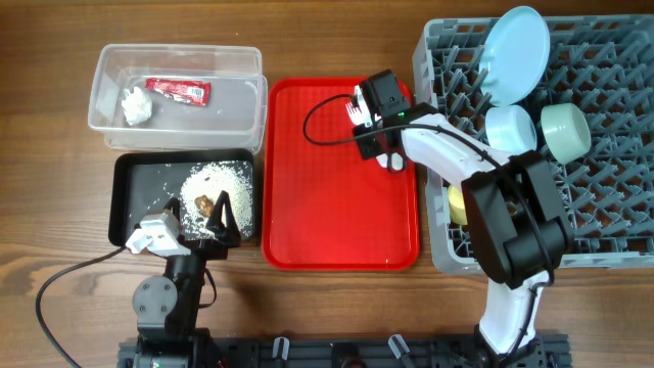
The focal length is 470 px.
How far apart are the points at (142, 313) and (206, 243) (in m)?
0.132
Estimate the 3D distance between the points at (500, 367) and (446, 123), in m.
0.367
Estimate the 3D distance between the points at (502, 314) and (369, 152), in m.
0.373
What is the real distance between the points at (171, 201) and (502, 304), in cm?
51.9
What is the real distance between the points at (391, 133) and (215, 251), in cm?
31.4
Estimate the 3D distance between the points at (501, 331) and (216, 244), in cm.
42.9
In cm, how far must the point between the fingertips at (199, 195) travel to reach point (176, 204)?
4.9
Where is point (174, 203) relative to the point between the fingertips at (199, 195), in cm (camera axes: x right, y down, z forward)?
-4.5, 1.4, 1.3
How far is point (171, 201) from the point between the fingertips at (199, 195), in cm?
4.9
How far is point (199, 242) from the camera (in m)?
0.680
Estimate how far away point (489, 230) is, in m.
0.492
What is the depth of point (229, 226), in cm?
72.7
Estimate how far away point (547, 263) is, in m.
0.530
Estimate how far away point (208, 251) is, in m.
0.690
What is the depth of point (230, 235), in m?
0.696
